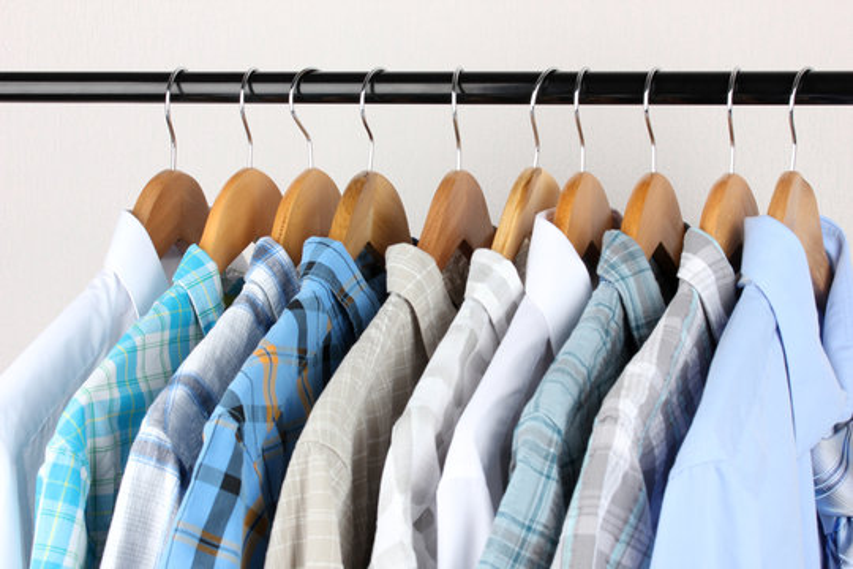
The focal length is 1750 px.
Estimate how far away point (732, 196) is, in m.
1.22
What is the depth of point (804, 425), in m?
1.14
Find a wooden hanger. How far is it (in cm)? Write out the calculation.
Position in the image: (803, 214)
Edge pixels: (796, 75), (822, 308)
Apparent size = √((822 − 796)² + (308 − 75)²) = 234 px
True size ≈ 16.5 cm
Depth = focal length × true size / apparent size = 1750 × 16.5 / 234 = 123.4 cm
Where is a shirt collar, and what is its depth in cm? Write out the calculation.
Position in the image: (795, 326)
Edge pixels: (763, 215), (823, 433)
Apparent size = √((823 − 763)² + (433 − 215)²) = 226 px
True size ≈ 14.8 cm
Depth = focal length × true size / apparent size = 1750 × 14.8 / 226 = 114.6 cm
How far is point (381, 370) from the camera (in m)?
1.16
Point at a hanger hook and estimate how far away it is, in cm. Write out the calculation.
Position in the image: (577, 116)
Edge pixels: (578, 71), (582, 171)
Apparent size = √((582 − 578)² + (171 − 71)²) = 100 px
True size ≈ 6.9 cm
Depth = focal length × true size / apparent size = 1750 × 6.9 / 100 = 120.8 cm
